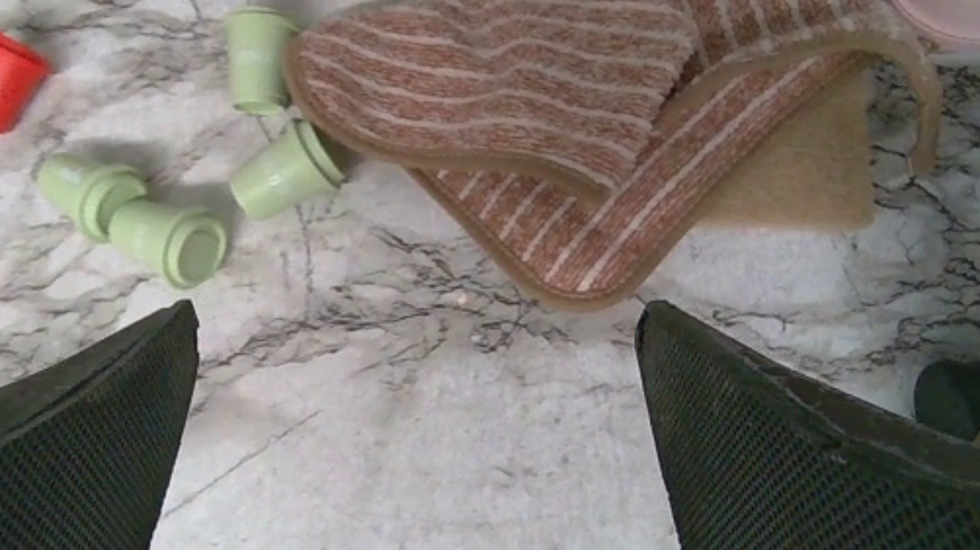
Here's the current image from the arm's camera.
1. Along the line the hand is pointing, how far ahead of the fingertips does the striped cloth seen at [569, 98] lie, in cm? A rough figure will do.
15 cm
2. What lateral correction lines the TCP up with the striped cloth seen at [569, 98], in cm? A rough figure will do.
Right by 6 cm
